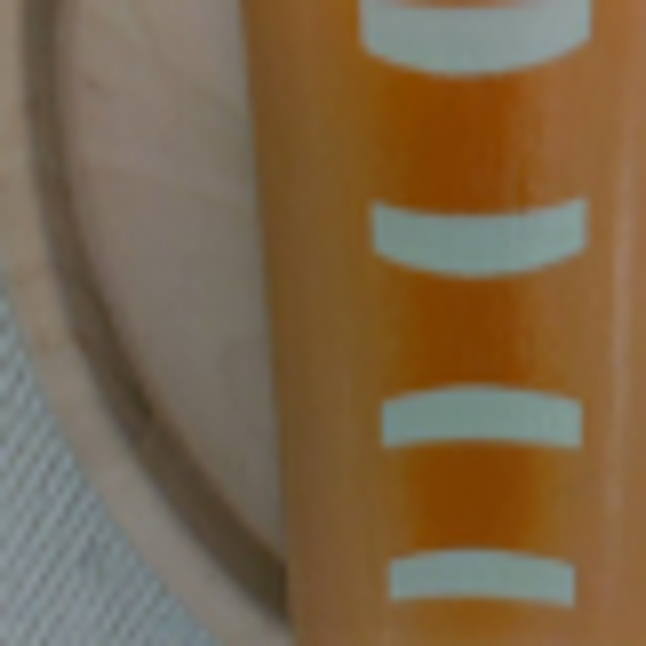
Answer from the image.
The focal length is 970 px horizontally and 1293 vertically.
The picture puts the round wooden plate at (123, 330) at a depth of 14.4 centimeters.
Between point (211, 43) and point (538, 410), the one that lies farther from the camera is point (211, 43).
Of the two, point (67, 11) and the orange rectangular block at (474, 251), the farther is point (67, 11).
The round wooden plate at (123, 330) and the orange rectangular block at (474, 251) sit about 6.0 centimeters from each other.
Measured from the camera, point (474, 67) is 10.1 centimeters away.
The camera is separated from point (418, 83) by 10.3 centimeters.
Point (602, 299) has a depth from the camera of 10.7 centimeters.
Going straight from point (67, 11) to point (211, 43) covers 1.9 centimeters.
